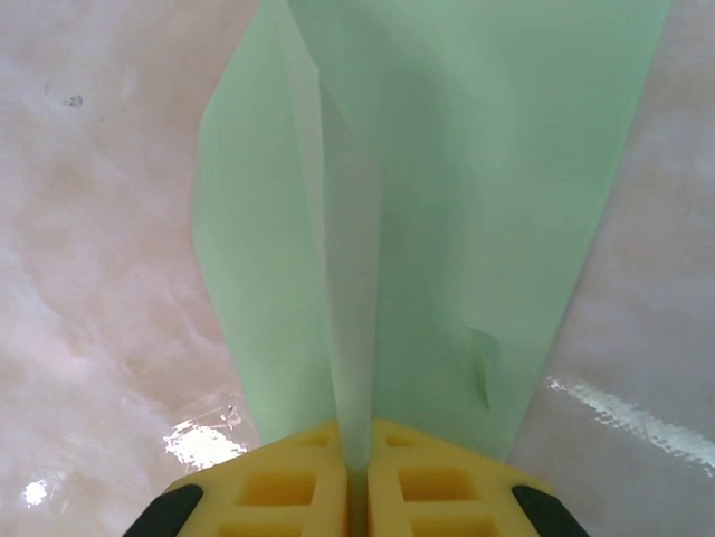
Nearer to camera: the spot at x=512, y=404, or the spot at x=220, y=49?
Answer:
the spot at x=512, y=404
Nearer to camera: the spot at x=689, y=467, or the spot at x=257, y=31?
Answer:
the spot at x=689, y=467
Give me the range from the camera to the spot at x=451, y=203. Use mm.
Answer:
approximately 93 millimetres
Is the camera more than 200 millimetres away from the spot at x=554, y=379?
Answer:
no
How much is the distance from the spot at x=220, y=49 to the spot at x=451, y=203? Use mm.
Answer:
approximately 72 millimetres
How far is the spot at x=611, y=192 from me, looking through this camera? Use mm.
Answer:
approximately 92 millimetres
